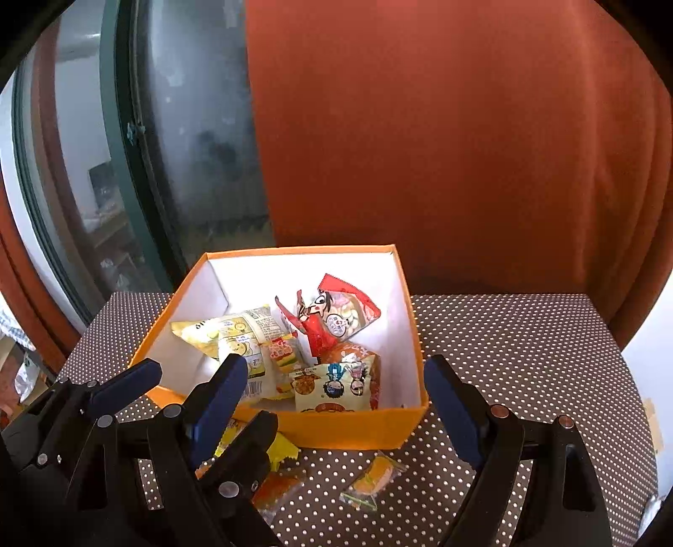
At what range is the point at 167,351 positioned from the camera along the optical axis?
8.98 inches

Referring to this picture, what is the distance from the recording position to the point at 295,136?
258 millimetres

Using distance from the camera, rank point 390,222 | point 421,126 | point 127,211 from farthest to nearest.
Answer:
point 127,211 → point 390,222 → point 421,126

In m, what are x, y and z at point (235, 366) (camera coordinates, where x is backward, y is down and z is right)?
(-0.093, 0.029, -0.040)

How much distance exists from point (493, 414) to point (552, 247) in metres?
0.43

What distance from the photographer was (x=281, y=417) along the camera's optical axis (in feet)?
0.52

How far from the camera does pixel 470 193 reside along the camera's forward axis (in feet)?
0.97

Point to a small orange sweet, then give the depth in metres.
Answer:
[374,480], 0.191 metres

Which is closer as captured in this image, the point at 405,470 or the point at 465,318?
the point at 405,470

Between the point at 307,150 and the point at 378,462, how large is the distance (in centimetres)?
33.8

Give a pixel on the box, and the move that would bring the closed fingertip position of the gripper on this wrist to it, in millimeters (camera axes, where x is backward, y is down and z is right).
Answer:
(303, 250), offset (-188, -89, -45)

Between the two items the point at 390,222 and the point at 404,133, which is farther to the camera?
the point at 390,222

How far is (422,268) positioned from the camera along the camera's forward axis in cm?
37.9

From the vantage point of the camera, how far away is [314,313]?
27.5cm

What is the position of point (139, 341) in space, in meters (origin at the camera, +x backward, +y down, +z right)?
(-0.324, 0.079, -0.323)

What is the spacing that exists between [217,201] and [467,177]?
46.7 centimetres

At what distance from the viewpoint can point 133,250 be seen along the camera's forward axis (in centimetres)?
58.6

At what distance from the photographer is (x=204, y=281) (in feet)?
1.02

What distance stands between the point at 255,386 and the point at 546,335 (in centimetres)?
40.7
